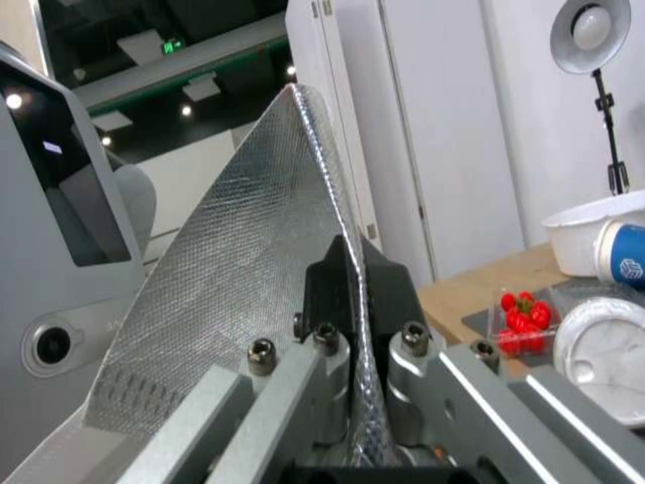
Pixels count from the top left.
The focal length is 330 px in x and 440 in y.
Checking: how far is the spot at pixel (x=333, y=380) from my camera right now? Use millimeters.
89 millimetres
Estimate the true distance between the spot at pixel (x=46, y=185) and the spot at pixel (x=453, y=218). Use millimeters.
1290 millimetres
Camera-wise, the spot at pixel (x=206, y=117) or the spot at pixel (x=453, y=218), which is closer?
The spot at pixel (x=453, y=218)
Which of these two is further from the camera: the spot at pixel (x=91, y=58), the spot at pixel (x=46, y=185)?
The spot at pixel (x=91, y=58)
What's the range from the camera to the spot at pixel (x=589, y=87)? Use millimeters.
926 millimetres
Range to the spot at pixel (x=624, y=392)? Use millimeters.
268 millimetres
